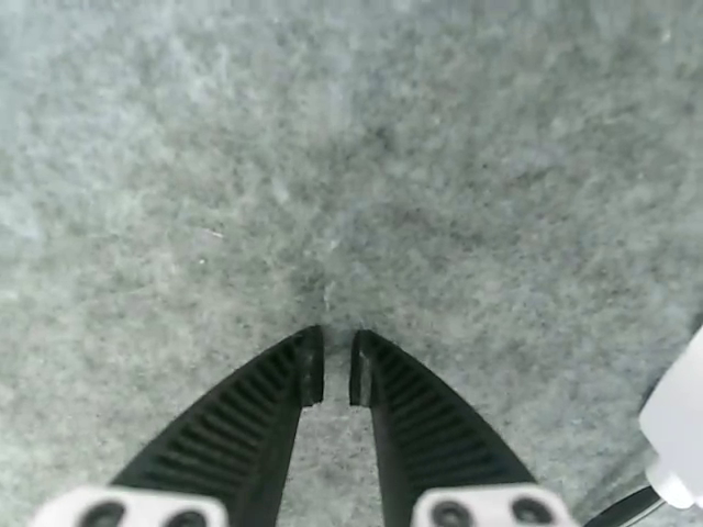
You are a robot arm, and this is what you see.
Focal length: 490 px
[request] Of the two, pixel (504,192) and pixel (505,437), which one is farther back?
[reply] pixel (505,437)
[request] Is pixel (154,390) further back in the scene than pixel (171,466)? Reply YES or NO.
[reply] YES
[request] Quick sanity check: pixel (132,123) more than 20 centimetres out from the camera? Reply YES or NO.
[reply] NO
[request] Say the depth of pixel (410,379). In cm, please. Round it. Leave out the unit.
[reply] 10
